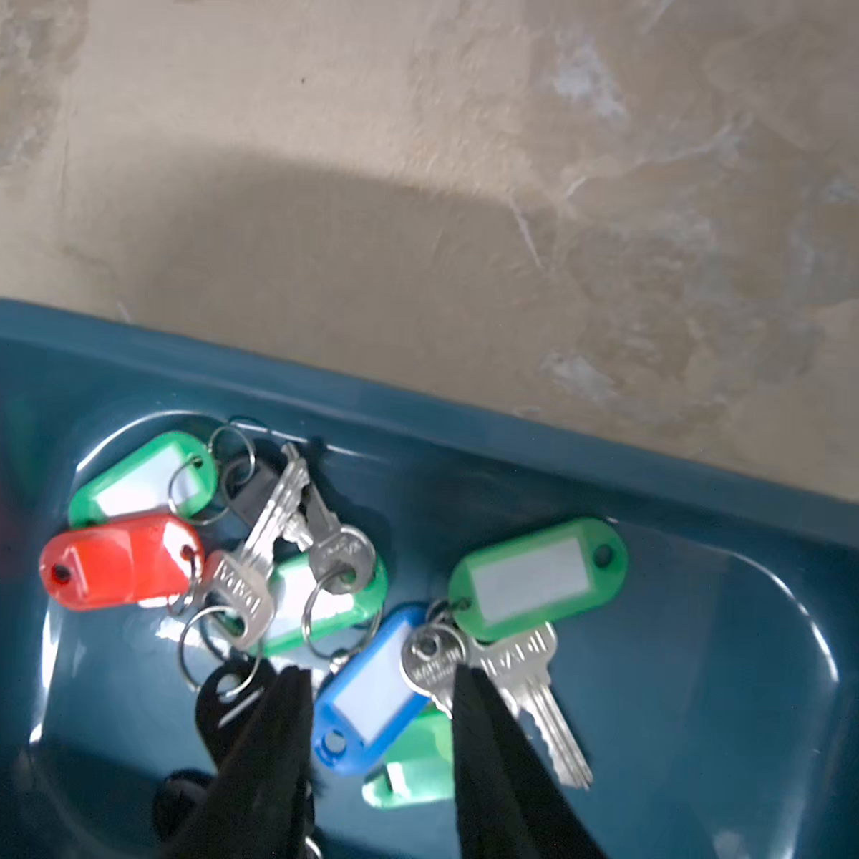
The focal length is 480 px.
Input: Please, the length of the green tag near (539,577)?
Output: About 0.049 m.
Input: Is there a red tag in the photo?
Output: Yes, there is.
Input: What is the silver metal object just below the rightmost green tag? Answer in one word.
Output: Key
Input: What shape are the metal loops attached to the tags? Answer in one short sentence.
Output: The metal loops are round rings.
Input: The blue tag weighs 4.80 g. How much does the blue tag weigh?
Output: 4.80 g
